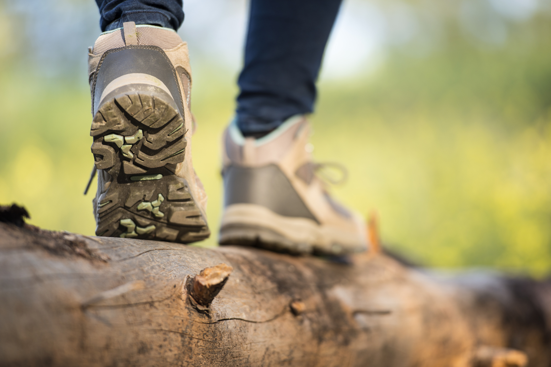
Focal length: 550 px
* **range to the wood knot at <209, 284>:** 48.0 cm
* **depth at the raised hiking boot at <145, 137>:** 52.6 cm
* **shallower of point <167, 7> and point <119, 306>:** point <119, 306>
* **3D distance between the raised hiking boot at <145, 137> and the wood knot at <209, 284>:** 15.5 cm
* **point <128, 100> distance from point <23, 298>:** 20.0 cm
